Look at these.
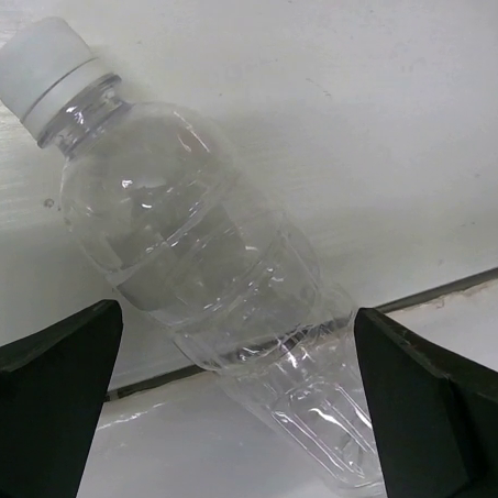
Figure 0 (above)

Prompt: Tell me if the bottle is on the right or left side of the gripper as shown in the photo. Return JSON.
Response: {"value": "left"}

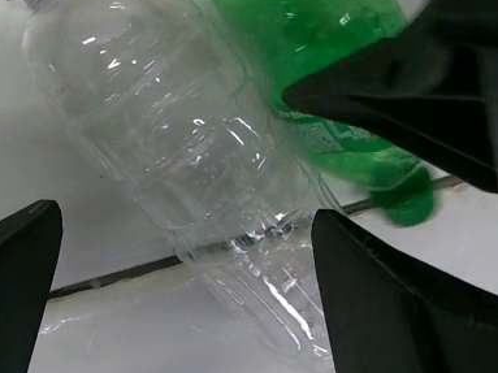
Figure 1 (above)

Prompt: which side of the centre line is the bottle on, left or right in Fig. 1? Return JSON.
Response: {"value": "left"}

